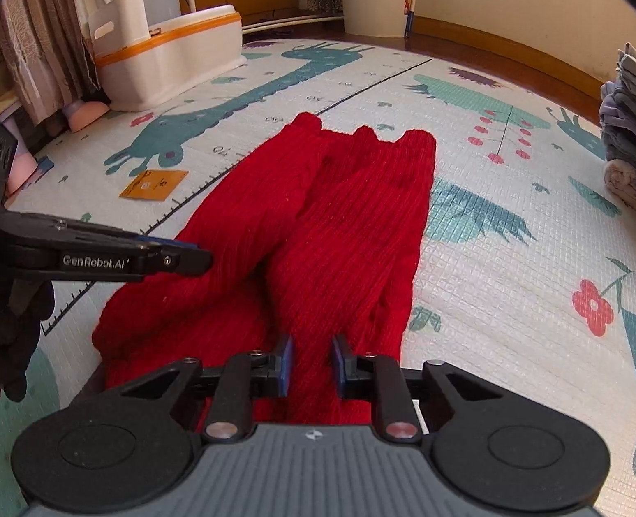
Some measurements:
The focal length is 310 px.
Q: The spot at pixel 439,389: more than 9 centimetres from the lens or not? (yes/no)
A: no
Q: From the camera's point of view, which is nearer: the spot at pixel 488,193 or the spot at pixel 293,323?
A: the spot at pixel 293,323
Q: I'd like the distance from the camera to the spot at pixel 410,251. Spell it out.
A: twenty-two centimetres
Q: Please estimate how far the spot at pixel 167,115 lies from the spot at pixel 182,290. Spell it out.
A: forty-seven centimetres
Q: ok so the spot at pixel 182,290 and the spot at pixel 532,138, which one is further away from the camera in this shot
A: the spot at pixel 532,138
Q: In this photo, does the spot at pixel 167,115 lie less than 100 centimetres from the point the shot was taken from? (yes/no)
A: yes
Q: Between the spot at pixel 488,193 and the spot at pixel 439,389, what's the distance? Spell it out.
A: twenty-nine centimetres
